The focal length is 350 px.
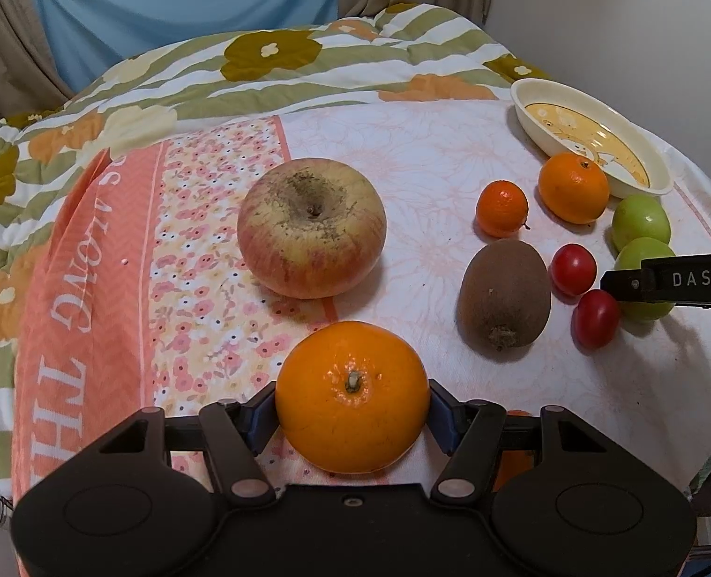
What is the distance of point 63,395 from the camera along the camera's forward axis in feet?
0.378

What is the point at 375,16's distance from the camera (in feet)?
3.261

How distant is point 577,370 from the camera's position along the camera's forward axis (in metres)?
0.168

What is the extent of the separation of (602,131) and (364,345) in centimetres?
41.5

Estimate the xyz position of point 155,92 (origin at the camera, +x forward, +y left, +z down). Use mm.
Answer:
(687, 507, -514)

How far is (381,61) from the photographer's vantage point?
0.703m

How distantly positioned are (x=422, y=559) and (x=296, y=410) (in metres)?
0.081

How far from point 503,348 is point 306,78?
2.441 ft

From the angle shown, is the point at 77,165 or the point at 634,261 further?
the point at 77,165

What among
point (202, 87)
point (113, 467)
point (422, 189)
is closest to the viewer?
point (113, 467)

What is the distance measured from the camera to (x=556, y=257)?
0.628 feet

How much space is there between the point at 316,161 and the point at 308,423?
4.66 inches

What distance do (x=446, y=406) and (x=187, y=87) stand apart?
0.907 meters

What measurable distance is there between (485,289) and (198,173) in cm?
23.1

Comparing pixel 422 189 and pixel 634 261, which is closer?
pixel 634 261

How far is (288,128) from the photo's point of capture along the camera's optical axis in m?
0.283

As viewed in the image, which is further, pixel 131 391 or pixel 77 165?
pixel 77 165

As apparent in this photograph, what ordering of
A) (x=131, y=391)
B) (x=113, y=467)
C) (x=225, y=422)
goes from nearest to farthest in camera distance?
(x=113, y=467) → (x=225, y=422) → (x=131, y=391)

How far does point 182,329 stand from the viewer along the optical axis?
17.8 centimetres

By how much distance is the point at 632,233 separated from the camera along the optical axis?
191mm

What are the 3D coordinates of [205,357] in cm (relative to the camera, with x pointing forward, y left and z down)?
(16.9, 7.9, 3.5)

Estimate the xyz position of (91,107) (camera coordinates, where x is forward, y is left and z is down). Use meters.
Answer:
(0.691, 0.756, -0.537)

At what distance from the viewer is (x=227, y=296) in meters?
0.191
